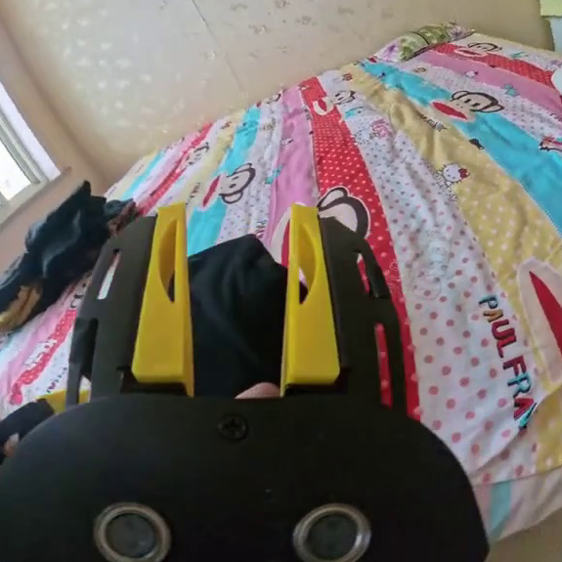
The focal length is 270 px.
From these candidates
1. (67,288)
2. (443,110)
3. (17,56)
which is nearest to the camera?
(443,110)

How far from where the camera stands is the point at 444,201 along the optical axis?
0.308 m

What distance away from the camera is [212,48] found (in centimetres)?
94.8

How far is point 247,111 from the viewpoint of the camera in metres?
1.090

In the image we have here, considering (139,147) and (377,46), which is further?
(139,147)

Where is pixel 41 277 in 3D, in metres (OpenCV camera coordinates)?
(-0.608, 0.025, 0.534)

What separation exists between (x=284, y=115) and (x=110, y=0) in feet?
3.841

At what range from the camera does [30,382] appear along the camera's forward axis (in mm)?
353

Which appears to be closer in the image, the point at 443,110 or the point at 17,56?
the point at 443,110

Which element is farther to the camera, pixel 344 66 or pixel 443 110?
pixel 344 66

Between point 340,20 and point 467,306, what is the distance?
1.317 m

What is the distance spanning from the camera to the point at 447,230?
28.2cm

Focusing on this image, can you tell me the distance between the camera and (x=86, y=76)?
38.74 inches

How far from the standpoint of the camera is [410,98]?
55.2 cm

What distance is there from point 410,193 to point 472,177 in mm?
93

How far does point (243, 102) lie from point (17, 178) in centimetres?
149.3

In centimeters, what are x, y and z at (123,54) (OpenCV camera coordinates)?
(-79.7, -115.5, 92.0)

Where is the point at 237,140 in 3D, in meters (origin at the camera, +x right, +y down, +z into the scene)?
(-0.146, -0.489, 0.858)

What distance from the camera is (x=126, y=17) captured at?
0.769m

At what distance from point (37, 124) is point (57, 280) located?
1.362m

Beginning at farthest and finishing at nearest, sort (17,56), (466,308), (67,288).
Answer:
(17,56)
(67,288)
(466,308)

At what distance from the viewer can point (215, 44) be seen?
0.933 m

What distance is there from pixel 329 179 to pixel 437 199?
19.3cm
